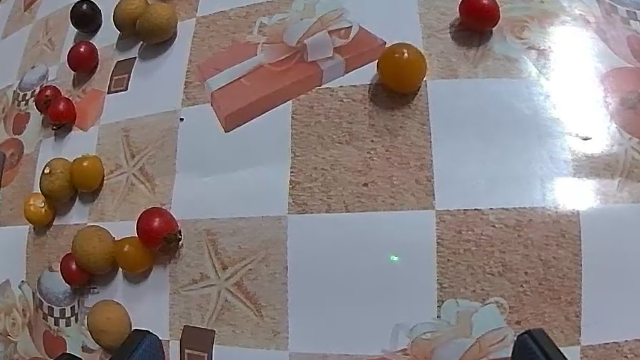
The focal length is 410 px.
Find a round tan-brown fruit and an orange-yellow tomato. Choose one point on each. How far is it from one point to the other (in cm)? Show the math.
Round tan-brown fruit: at (94, 243), depth ≈ 19.1 cm
Orange-yellow tomato: at (400, 67), depth ≈ 17.5 cm
Gap in the image plane ≈ 17.5 cm
Depth gap = 19.1 − 17.5 = 1.6 cm
Total distance = √(gap in the image plane² + depth gap²) = √(17.5² + 1.6²) = 17.6 cm
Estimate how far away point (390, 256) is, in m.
0.179
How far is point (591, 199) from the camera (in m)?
0.163
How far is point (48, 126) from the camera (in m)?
0.244
